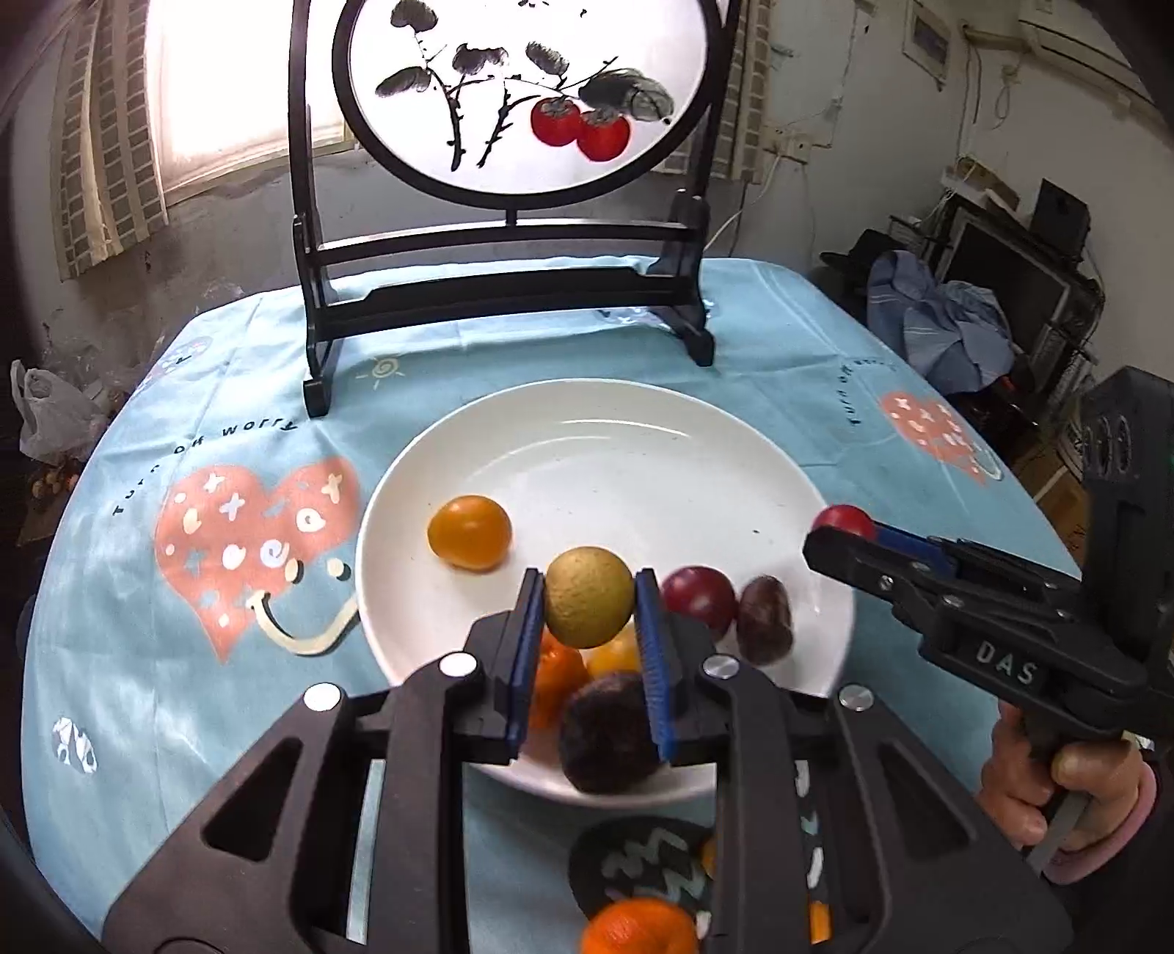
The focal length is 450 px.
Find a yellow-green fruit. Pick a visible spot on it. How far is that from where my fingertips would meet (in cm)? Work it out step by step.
Where the fingertips would meet: at (586, 583), depth ≈ 13.1 cm
Yellow-green fruit: at (590, 596), depth ≈ 10.9 cm
Ahead = object depth − fingertip depth = 10.9 − 13.1 = -2.2 cm
Right of the fingertips ≈ 0.1 cm
Down from the fingertips ≈ -0.3 cm
Distance = √(ahead² + right² + down²) = √((-2.2)² + 0.1² + (-0.3)²) = 2.2 cm
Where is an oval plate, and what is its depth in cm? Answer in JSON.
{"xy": [587, 434], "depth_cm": 29.7}
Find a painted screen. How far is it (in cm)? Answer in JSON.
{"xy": [525, 94], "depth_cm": 25.6}
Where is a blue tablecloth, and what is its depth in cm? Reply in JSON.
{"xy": [221, 353], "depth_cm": 34.8}
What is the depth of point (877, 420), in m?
0.358
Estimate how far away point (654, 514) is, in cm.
26.5
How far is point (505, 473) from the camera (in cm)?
27.1
